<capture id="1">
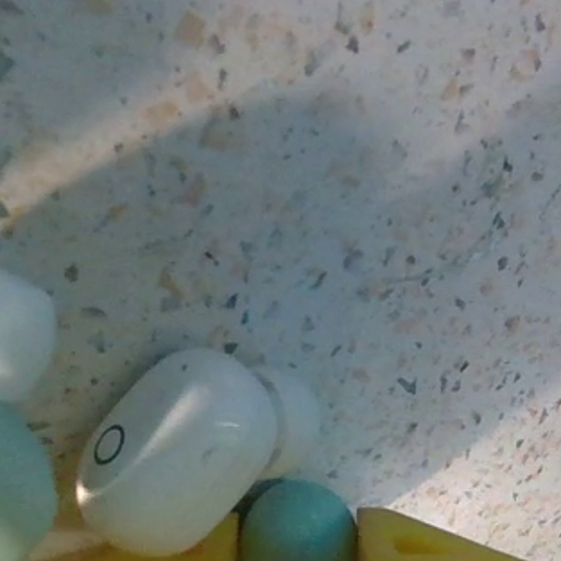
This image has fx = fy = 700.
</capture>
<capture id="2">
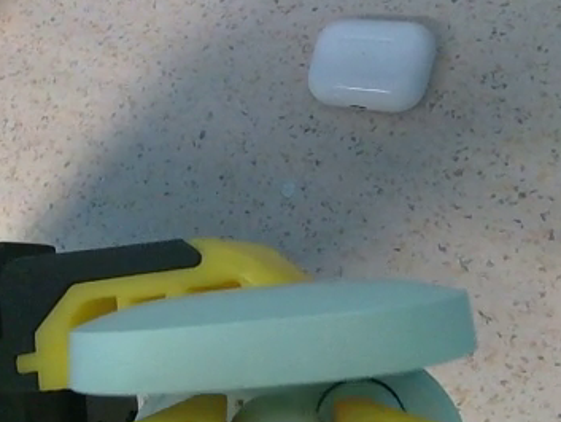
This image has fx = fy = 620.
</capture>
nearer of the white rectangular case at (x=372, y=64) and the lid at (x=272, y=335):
the lid
